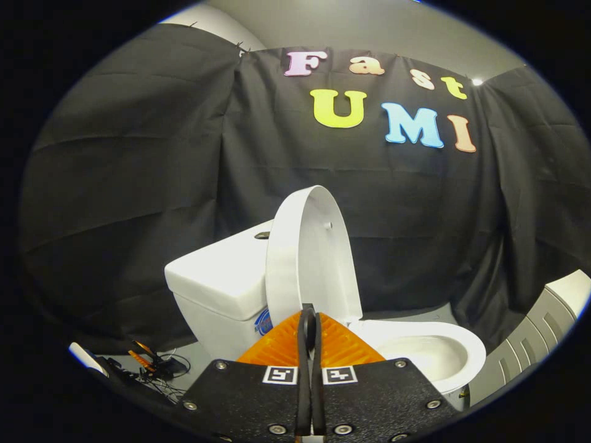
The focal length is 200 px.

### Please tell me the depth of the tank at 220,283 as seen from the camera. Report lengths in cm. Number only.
16

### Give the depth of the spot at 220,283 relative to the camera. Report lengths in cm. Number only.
16

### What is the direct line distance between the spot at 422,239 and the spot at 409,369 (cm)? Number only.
110

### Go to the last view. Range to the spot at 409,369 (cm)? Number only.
5

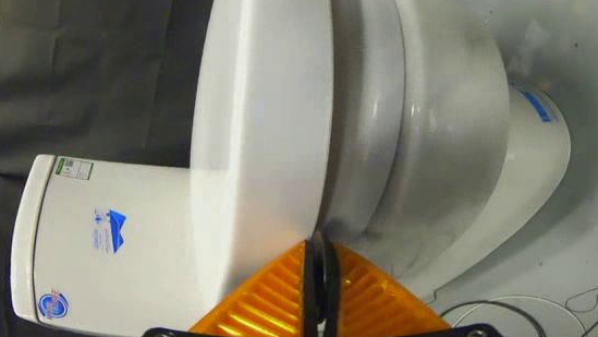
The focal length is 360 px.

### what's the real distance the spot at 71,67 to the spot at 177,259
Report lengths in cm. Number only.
83

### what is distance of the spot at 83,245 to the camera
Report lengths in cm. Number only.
43

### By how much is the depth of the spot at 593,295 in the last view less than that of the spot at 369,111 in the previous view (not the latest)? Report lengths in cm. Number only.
68

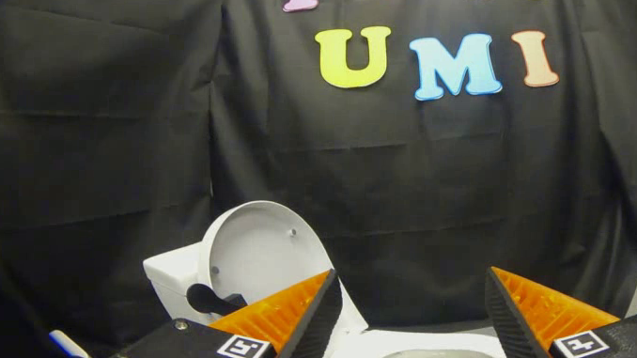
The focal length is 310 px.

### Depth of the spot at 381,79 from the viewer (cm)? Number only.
120

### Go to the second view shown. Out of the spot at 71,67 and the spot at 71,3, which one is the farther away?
spot at 71,67

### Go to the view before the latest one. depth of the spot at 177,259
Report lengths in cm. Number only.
47

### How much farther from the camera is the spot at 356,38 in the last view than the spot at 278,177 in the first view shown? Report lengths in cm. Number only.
24

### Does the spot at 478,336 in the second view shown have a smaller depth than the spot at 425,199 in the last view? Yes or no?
yes

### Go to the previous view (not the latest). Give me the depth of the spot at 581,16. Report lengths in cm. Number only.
31

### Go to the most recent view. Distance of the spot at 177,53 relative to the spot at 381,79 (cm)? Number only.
91

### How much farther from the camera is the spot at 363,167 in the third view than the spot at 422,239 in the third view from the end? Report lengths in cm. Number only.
24

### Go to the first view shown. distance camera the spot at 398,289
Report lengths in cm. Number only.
97

